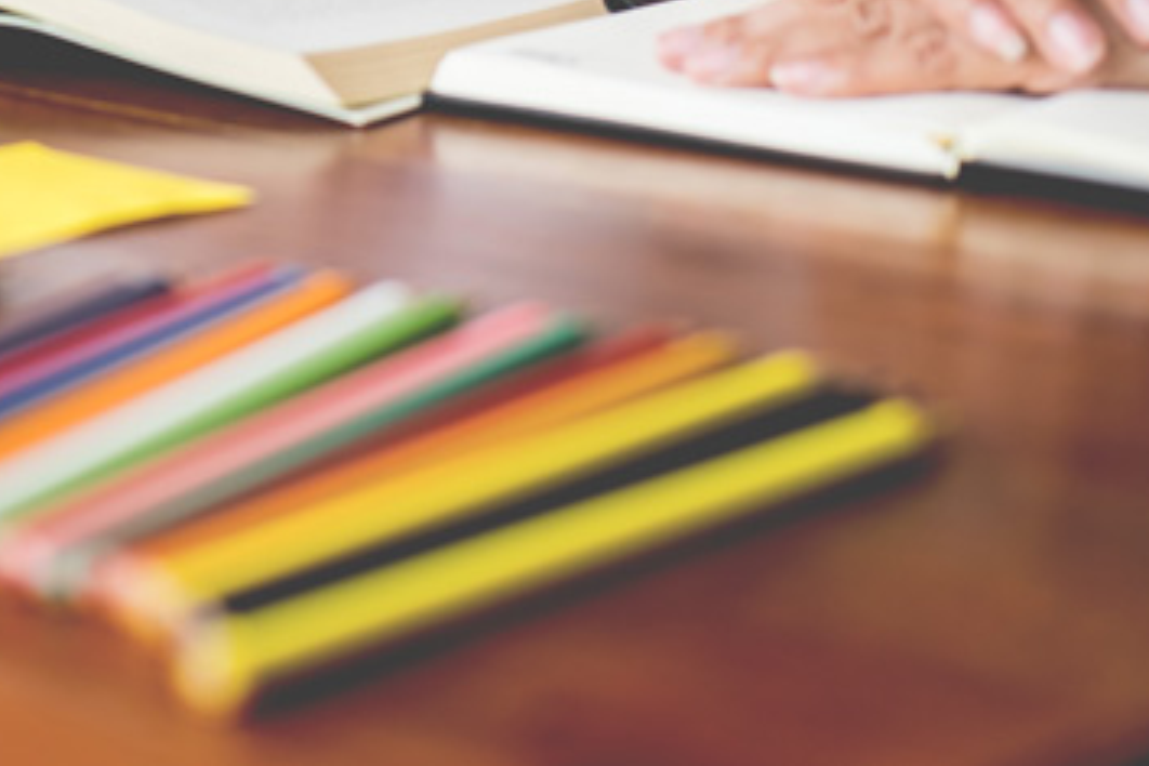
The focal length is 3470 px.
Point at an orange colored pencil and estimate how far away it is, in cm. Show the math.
Location: (410, 456)
Edge pixels: (86, 598), (728, 339)
Apparent span = sqrt((728 - 86)**2 + (598 - 339)**2) = 692 px
Real span ~ 9.7 cm
Depth = focal length * real span / apparent span = 3470 * 9.7 / 692 = 48.6 cm
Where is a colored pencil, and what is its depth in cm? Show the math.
Location: (530, 556)
Edge pixels: (173, 679), (926, 420)
Apparent span = sqrt((926 - 173)**2 + (679 - 420)**2) = 796 px
Real span ~ 10.4 cm
Depth = focal length * real span / apparent span = 3470 * 10.4 / 796 = 45.3 cm
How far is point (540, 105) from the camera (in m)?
0.706
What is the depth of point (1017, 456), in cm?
50.8
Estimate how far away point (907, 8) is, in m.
0.696
